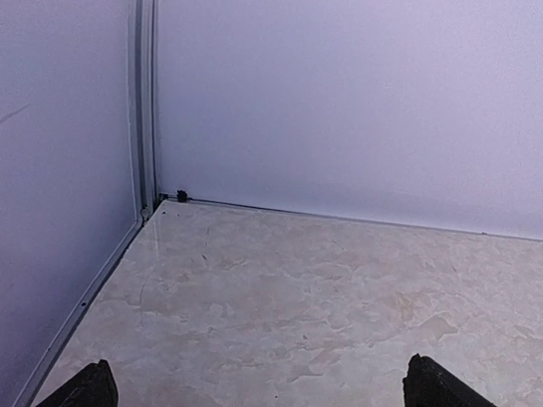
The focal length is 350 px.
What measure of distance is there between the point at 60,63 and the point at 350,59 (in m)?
0.334

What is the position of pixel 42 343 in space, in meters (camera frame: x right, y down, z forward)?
(-0.214, 0.132, 0.263)

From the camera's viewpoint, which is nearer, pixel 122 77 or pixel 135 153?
pixel 122 77

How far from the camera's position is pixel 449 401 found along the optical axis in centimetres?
7.0

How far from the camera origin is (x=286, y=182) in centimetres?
50.1

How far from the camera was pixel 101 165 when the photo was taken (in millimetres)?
375

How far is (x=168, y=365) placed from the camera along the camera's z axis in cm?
24.2

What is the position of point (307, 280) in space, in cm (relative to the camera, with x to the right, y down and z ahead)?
(3.7, 7.8, 35.4)

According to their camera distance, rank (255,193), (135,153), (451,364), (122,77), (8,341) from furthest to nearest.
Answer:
(255,193)
(135,153)
(122,77)
(451,364)
(8,341)

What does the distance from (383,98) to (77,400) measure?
1.493ft

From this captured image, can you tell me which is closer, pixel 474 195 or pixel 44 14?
pixel 44 14

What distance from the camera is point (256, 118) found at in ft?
1.516

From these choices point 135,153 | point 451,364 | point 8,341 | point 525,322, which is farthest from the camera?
point 135,153

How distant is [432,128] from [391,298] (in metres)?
0.248

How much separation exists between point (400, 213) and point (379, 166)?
8.3 cm

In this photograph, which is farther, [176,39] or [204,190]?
[204,190]

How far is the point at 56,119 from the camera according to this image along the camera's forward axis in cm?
27.4

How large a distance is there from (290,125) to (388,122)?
132mm

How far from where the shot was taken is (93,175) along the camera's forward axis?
1.179 ft

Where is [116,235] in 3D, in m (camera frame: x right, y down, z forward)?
(-0.203, 0.041, 0.428)

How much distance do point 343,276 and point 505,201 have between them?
1.093 ft

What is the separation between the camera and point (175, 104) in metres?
0.460

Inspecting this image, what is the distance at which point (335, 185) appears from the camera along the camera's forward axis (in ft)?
1.628
